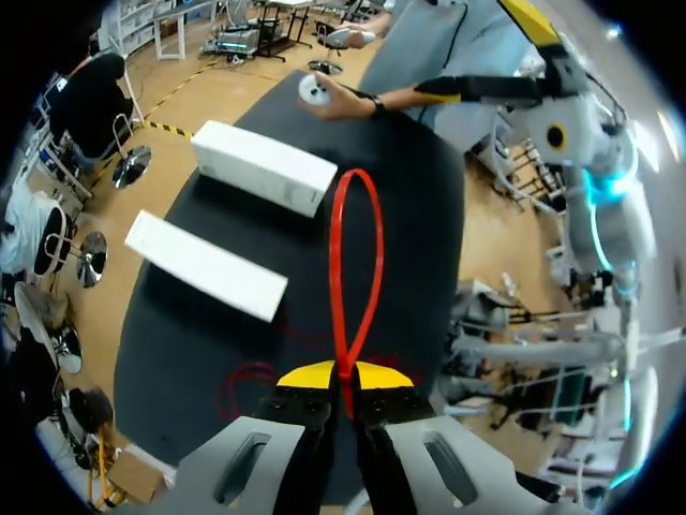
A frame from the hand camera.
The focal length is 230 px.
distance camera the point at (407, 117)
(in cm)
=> 65.4 centimeters.
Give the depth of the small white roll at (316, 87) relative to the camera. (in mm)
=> 321 millimeters.
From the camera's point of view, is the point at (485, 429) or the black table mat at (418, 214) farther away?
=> The point at (485, 429).
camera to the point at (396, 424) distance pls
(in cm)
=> 5.3 centimeters.
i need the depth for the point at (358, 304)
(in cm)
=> 44.4 centimeters.
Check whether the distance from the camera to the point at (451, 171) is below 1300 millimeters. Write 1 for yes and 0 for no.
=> 1
